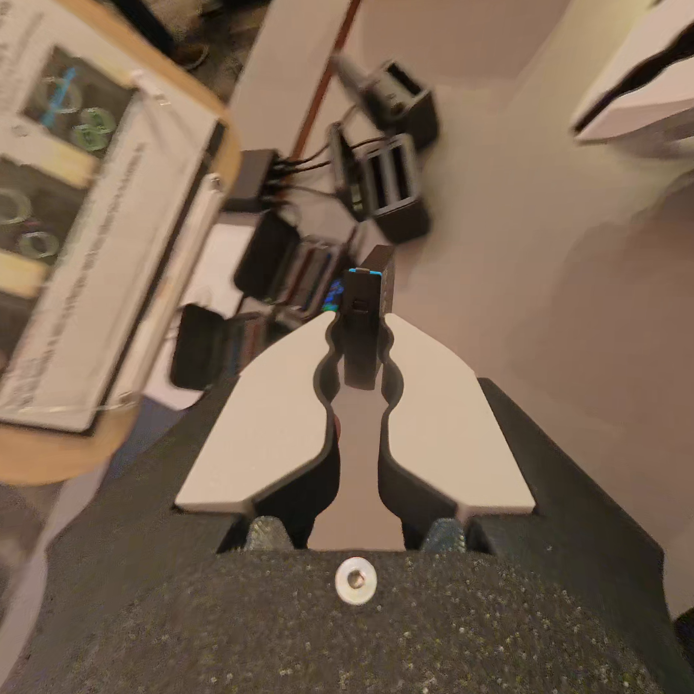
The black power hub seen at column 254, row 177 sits forty-one centimetres from the camera.
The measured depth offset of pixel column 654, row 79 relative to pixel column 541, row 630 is twelve centimetres.
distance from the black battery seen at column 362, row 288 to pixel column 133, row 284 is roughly twenty-four centimetres
